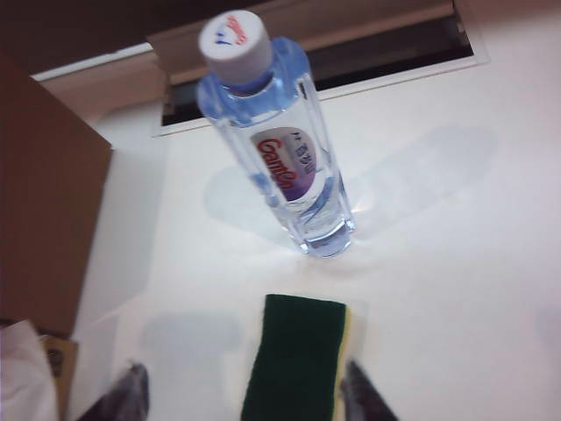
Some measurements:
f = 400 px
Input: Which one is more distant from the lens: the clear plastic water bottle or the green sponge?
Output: the green sponge
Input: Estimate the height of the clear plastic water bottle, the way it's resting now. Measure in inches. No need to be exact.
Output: 9 inches
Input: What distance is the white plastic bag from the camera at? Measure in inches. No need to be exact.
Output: 13 inches
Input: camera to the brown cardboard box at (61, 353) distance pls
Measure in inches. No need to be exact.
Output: 15 inches
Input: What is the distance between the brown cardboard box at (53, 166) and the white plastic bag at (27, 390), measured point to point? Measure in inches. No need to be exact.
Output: 8 inches
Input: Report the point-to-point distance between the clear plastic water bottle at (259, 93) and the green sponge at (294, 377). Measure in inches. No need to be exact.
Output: 9 inches
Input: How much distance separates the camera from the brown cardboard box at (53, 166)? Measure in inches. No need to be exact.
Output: 16 inches
